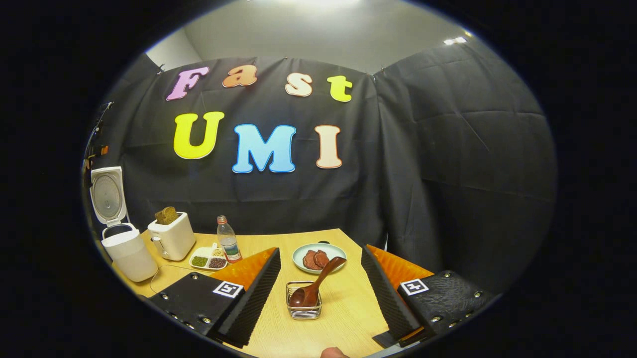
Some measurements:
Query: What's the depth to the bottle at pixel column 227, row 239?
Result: 401mm
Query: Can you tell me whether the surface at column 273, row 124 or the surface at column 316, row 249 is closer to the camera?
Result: the surface at column 316, row 249
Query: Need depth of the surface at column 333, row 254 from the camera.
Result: 545mm
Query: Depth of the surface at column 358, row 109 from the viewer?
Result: 1010mm
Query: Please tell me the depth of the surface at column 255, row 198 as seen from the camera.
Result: 811mm
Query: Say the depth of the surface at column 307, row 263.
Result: 488mm
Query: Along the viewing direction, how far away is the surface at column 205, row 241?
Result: 553mm
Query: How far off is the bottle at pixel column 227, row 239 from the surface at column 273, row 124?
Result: 718mm
